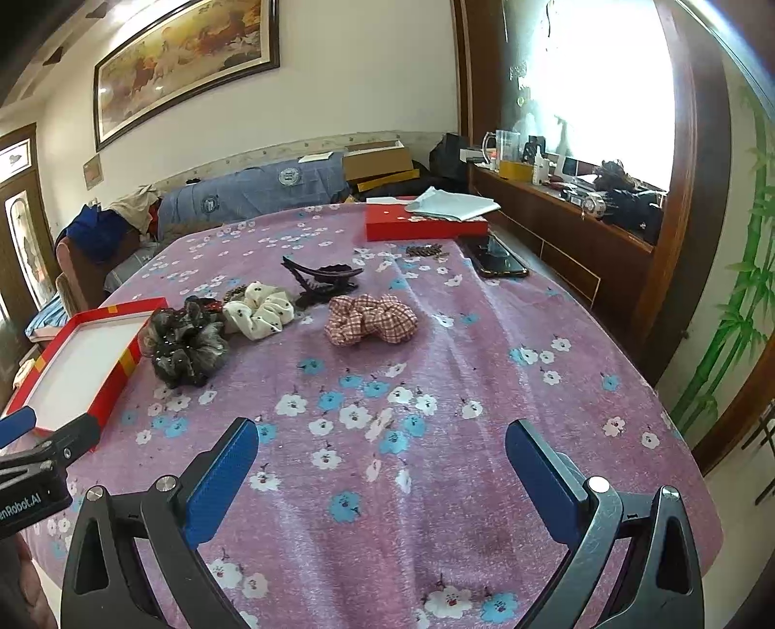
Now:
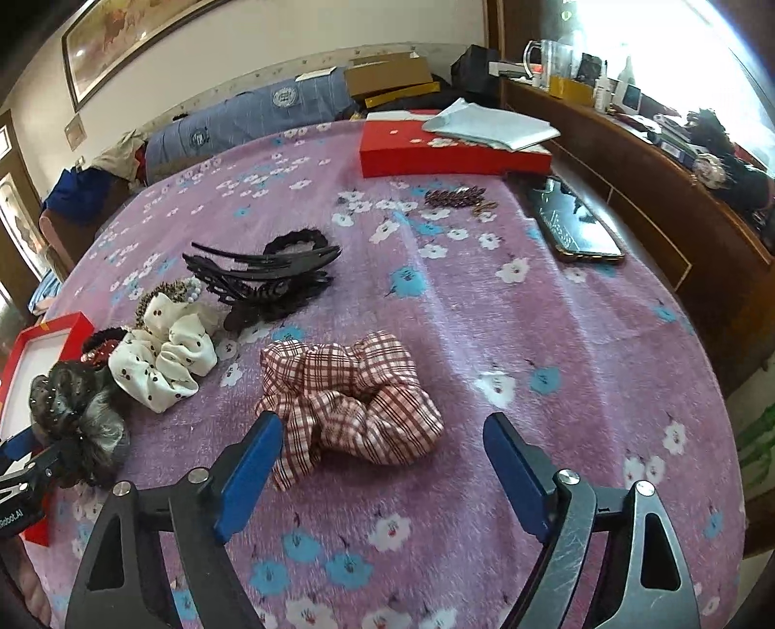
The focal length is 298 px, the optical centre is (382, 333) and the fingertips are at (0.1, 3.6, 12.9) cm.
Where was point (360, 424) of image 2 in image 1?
[382, 315]
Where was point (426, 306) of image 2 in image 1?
[408, 292]
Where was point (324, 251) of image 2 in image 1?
[354, 270]
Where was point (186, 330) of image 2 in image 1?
[279, 297]
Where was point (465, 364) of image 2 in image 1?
[427, 311]
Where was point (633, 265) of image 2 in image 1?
[534, 275]
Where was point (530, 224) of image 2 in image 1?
[466, 260]
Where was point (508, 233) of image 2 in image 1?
[453, 266]
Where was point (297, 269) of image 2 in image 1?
[342, 274]
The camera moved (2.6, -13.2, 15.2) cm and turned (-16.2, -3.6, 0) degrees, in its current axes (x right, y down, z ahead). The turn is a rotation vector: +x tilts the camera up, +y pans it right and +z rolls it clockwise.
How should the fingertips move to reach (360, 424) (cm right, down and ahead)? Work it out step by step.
In image 1: (382, 315)
Lens distortion: small
Corrected for the turn = (382, 315) rotated by (16.2, 3.6, 0) degrees = (401, 226)
Parallax in y = 226 - 424 = -198 px
Pixels from centre = 226 - 333 = -107 px
Depth = (focal length · move down - pixels from centre · move ahead) / parallax = (298 · (-13.2) - (-107) · 15.2) / (-198) = (-3933.6 - (-1626.4)) / (-198) = -2307.2 / (-198) = 11.7 cm
Right of the camera ≈ -0.9 cm
Down from the camera ≈ 3.7 cm
From the fingertips = (right, down, depth) - fingertips = (-0.9, 3.7, 11.7) - (0.1, 3.6, 12.9) = (-1.0, 0.1, -1.2) cm
If I closed now, would that point be between the fingertips? yes
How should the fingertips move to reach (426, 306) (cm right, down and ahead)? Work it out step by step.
In image 1: (408, 292)
Lens distortion: small
Corrected for the turn = (408, 292) rotated by (16.2, 3.6, 0) degrees = (430, 199)
Parallax in y = 199 - 306 = -107 px
Pixels from centre = 199 - 333 = -134 px
Depth = (focal length · move down - pixels from centre · move ahead) / parallax = (298 · (-13.2) - (-134) · 15.2) / (-107) = (-3933.6 - (-2036.8)) / (-107) = -1896.8 / (-107) = 17.7 cm
Right of the camera = (x - centre x) · depth / focal length = (426 - 382) · 17.7 / 298 = 2.6 cm
Down from the camera = (y - centre y) · depth / focal length = (306 - 333) · 17.7 / 298 = -1.6 cm
From the fingertips = (right, down, depth) - fingertips = (2.6, -1.6, 17.7) - (0.1, 3.6, 12.9) = (2.5, -5.2, 4.8) cm
If I closed now, would that point be between the fingertips? no
